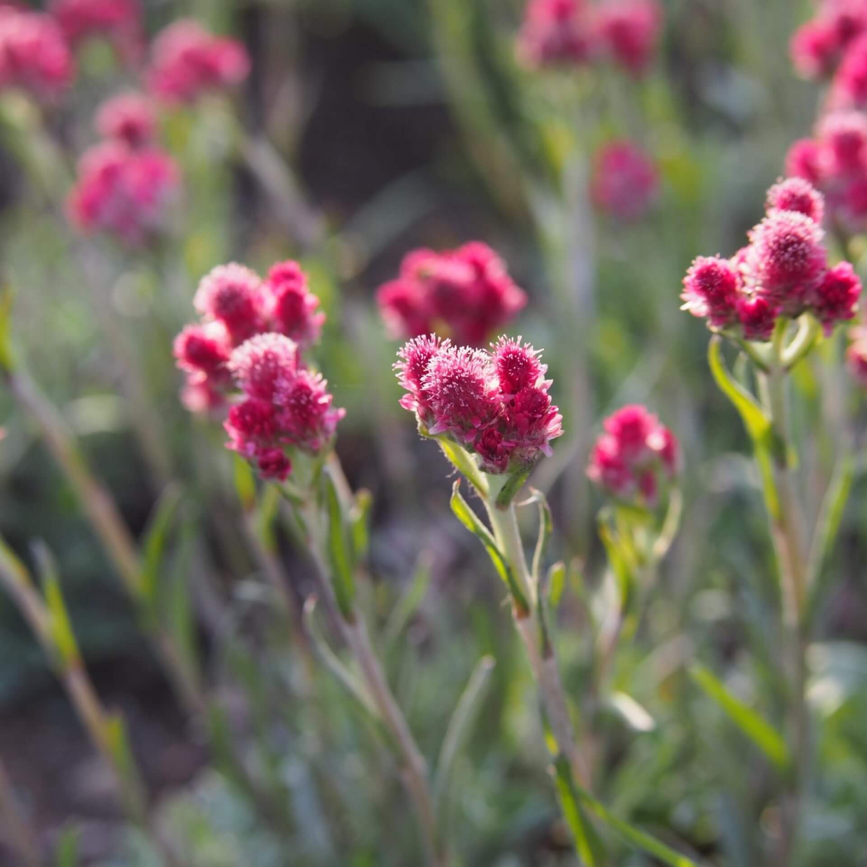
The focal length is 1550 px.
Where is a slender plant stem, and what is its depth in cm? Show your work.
Position in the image: (536, 645)
Edge pixels: (491, 497), (583, 783)
Size in pixels = √((583 - 491)² + (783 - 497)²) = 300 px
Actual size ≈ 4.2 cm
Depth = focal length · actual size / size in pixels = 1550 · 4.2 / 300 = 21.7 cm
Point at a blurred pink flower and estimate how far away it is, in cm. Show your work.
Position in the image: (450, 294)
Edge pixels: (377, 299), (521, 291)
Size in pixels = √((521 - 377)² + (299 - 291)²) = 144 px
Actual size ≈ 2.6 cm
Depth = focal length · actual size / size in pixels = 1550 · 2.6 / 144 = 28.0 cm
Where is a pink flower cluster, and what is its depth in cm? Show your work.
Position in the image: (774, 271)
Edge pixels: (693, 314), (823, 244)
Size in pixels = √((823 - 693)² + (314 - 244)²) = 148 px
Actual size ≈ 2.0 cm
Depth = focal length · actual size / size in pixels = 1550 · 2.0 / 148 = 20.9 cm
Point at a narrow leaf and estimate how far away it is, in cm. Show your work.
Position in the image: (459, 727)
Edge pixels: (435, 807), (486, 656)
Size in pixels = √((486 - 435)² + (807 - 656)²) = 159 px
Actual size ≈ 2.5 cm
Depth = focal length · actual size / size in pixels = 1550 · 2.5 / 159 = 24.4 cm
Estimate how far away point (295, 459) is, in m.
0.216
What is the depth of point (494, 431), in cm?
19.8
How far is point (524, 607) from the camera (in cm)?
21.5
